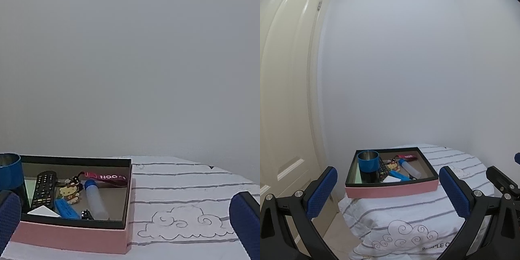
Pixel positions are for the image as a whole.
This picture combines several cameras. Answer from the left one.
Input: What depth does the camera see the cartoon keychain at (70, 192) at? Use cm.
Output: 46.9 cm
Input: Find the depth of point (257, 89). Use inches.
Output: 26.2 in
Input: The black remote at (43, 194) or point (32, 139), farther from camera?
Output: point (32, 139)
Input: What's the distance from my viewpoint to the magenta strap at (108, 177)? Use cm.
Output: 52.9 cm
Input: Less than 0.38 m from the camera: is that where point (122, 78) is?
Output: nope
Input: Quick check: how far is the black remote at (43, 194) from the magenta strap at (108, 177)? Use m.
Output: 0.144 m
